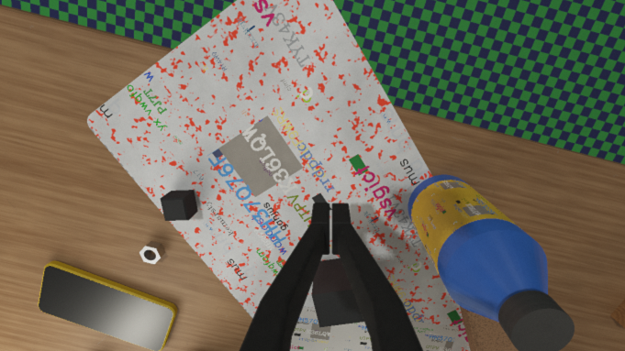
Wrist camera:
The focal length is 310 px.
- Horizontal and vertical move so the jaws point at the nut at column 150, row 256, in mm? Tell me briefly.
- Move 189 mm left and 105 mm down to align with the nut at column 150, row 256.
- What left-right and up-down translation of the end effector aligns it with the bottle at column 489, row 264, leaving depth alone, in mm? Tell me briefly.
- 92 mm right and 20 mm down to line up with the bottle at column 489, row 264.
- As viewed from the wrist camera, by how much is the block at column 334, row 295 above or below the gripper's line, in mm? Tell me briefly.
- Should be 107 mm down.
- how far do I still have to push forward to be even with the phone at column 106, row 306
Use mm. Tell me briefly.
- Roughly 96 mm.
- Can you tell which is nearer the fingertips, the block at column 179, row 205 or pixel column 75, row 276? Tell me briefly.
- It's the block at column 179, row 205.
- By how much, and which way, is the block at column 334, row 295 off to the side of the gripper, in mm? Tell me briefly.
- Looks like 4 mm right.
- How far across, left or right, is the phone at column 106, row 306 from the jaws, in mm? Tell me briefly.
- Roughly 249 mm left for the phone at column 106, row 306.
